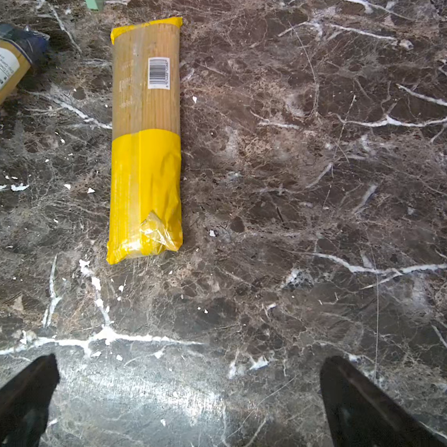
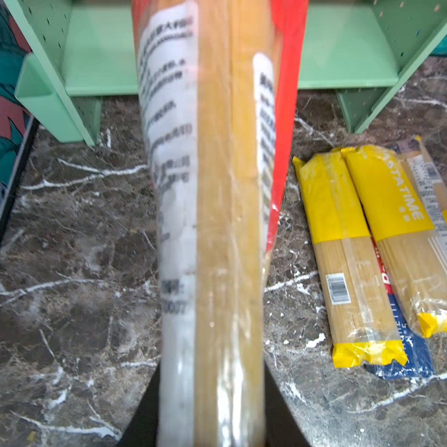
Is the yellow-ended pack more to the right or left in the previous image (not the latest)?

left

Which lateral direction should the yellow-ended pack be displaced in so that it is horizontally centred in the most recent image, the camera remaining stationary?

left

